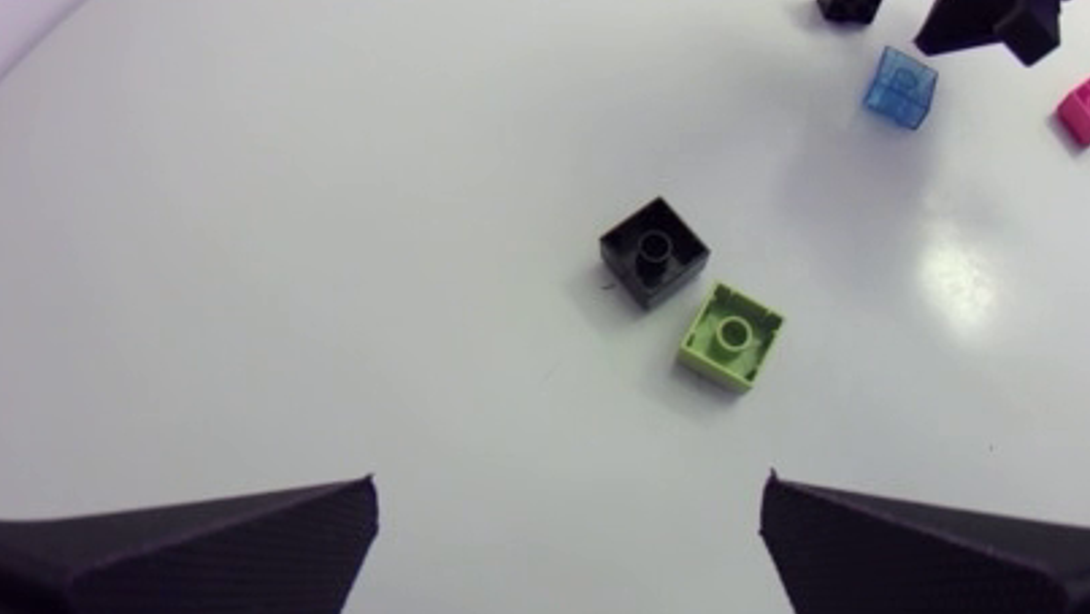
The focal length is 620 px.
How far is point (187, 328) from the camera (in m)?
0.27
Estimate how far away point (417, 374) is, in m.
0.25
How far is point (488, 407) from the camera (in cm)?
24.7
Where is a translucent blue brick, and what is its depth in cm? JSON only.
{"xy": [902, 93], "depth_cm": 25.3}
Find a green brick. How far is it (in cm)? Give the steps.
Position in the image: (734, 331)
Edge pixels: (696, 320), (765, 358)
Apparent size = √((765 − 696)² + (358 − 320)²) = 79 px
Actual size ≈ 3.2 cm
Depth = focal length × actual size / apparent size = 620 × 3.2 / 79 = 25.1 cm
